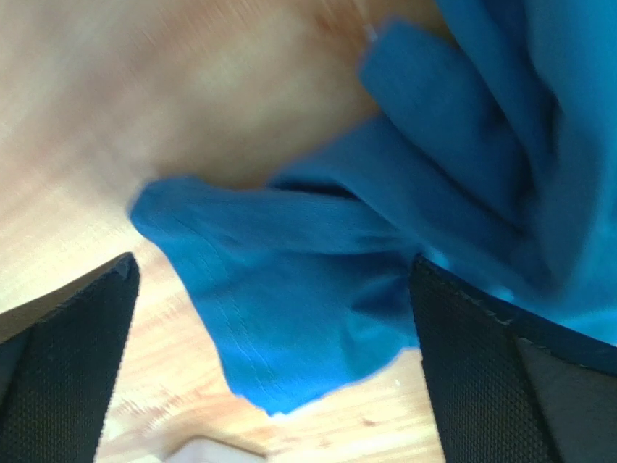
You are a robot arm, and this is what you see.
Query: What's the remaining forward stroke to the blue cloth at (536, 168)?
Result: 0.7cm
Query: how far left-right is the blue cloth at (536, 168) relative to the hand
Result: right 7.1cm
